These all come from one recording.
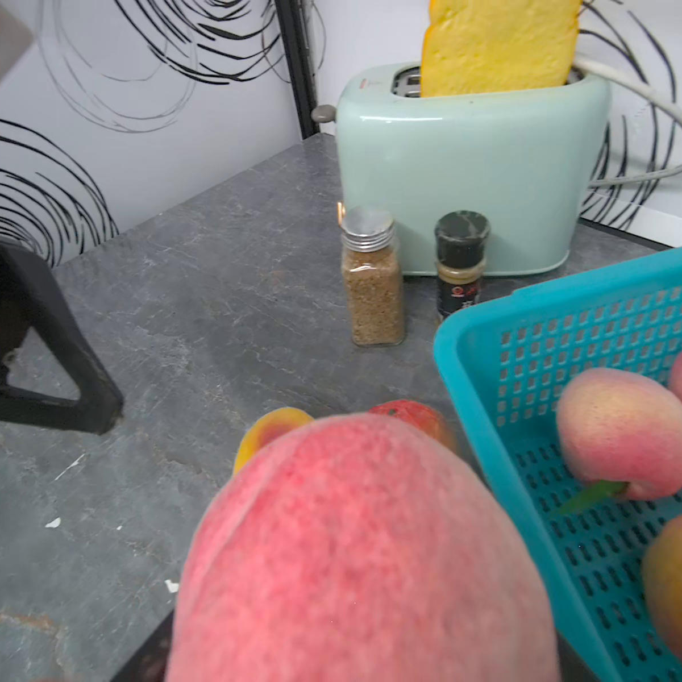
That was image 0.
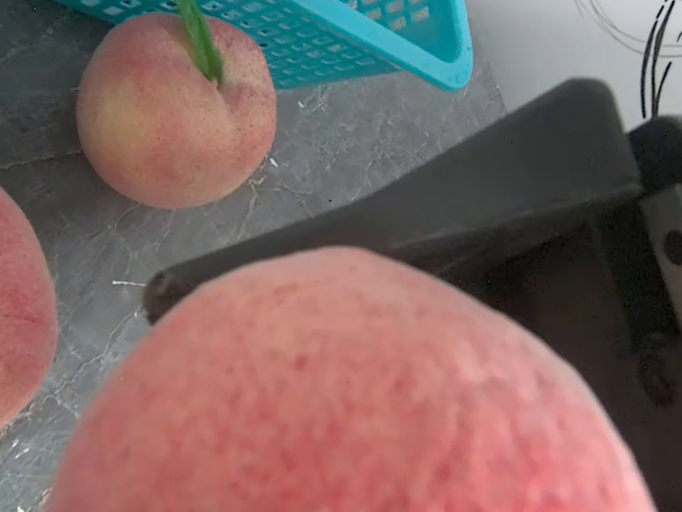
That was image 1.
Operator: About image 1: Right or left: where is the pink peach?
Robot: Left
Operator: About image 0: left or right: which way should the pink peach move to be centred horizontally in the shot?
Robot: Left
